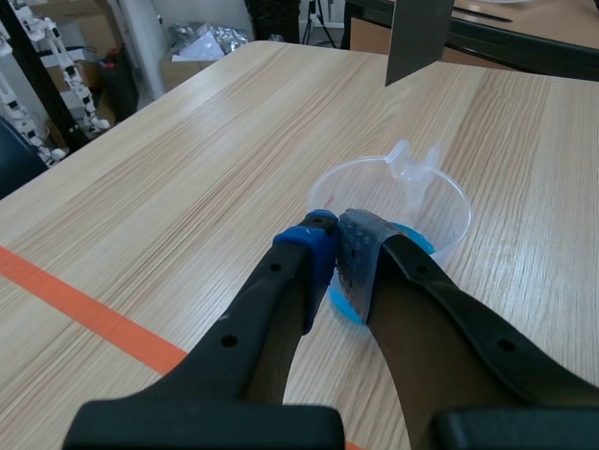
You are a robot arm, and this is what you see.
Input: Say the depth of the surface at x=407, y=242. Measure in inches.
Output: 3.8 inches
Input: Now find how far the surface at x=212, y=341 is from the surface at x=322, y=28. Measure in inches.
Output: 100.5 inches
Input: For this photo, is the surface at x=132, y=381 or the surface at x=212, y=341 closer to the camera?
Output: the surface at x=212, y=341
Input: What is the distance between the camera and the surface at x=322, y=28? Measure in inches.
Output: 90.7 inches
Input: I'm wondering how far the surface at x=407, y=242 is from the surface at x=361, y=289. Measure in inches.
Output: 0.8 inches
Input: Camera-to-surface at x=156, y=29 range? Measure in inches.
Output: 82.6 inches
